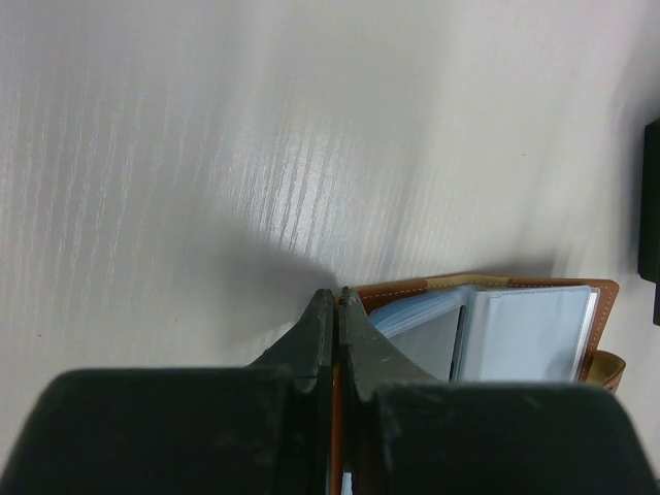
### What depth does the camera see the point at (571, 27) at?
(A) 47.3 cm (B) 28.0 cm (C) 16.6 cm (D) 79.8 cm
C

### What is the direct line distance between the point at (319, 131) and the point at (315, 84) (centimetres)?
1.4 cm

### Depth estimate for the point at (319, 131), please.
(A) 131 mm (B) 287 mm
A

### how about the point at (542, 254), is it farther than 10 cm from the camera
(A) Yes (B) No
A

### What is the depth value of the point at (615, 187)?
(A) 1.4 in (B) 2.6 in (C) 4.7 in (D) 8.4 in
D

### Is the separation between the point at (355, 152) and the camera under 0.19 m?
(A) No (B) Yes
B

